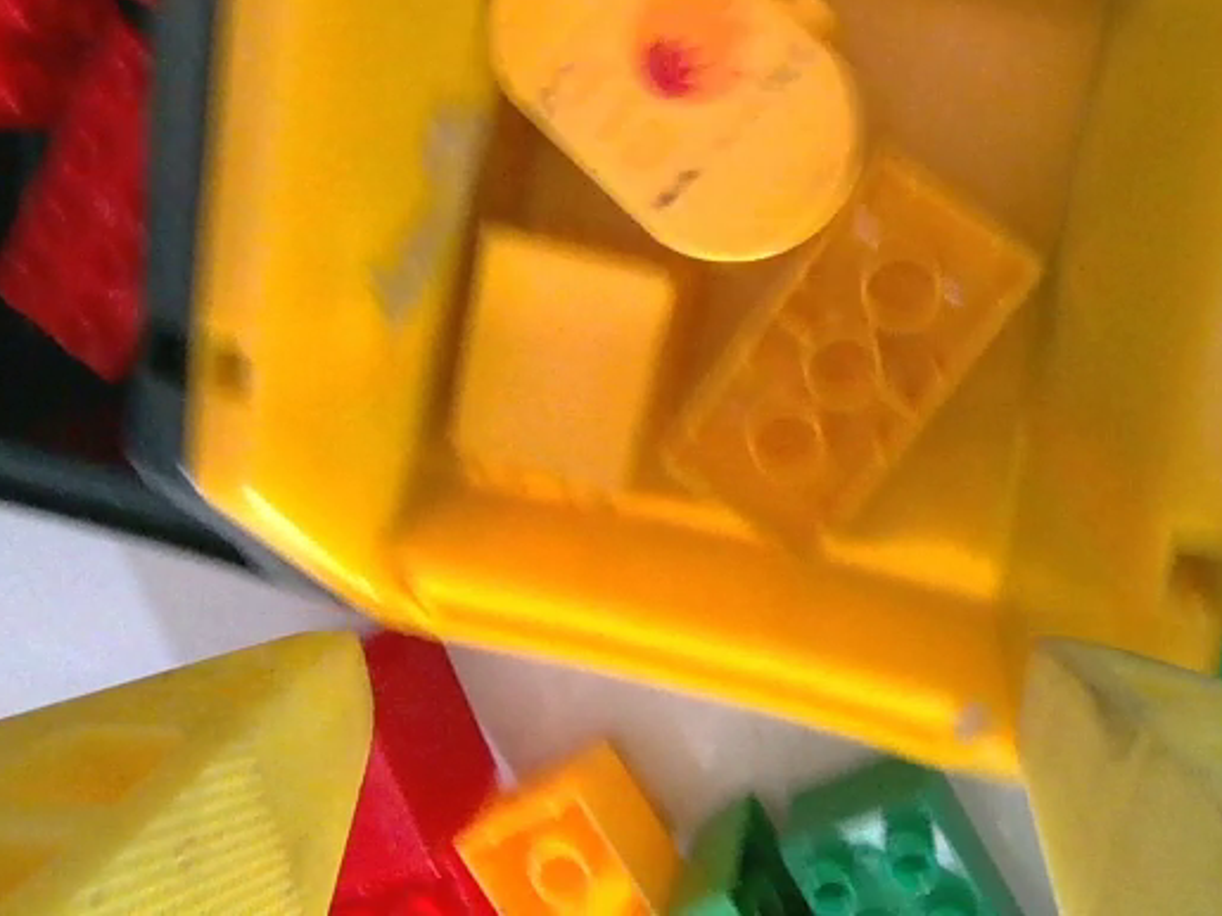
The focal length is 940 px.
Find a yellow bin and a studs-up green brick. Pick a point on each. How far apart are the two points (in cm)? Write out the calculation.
Yellow bin: pixel (1133, 84), depth ~ 12.9 cm
Studs-up green brick: pixel (881, 838), depth ~ 17.0 cm
Difference in the image plane ~ 13.0 cm
Depth difference = 17.0 - 12.9 = 4.1 cm
Straight-line distance = sqrt(difference in the image plane**2 + depth difference**2) = sqrt(13.0**2 + 4.1**2) = 13.6 cm
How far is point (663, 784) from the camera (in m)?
0.201
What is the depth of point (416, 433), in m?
0.154
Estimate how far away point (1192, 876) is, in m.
0.064
